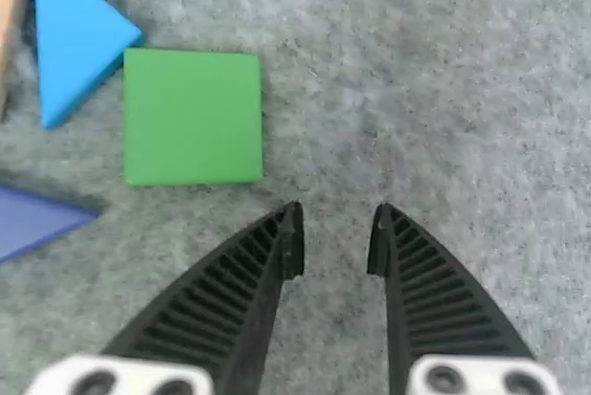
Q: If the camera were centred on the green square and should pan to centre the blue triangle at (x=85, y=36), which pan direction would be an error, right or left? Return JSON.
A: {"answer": "right"}
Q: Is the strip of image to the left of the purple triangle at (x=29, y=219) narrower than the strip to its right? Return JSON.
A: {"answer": "yes"}
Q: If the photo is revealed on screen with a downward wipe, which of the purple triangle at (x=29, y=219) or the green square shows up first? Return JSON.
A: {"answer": "the green square"}
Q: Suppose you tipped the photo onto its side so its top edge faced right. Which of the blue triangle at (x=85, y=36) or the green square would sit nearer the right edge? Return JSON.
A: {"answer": "the blue triangle"}
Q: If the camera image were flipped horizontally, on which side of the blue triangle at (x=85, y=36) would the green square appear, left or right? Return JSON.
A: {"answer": "left"}
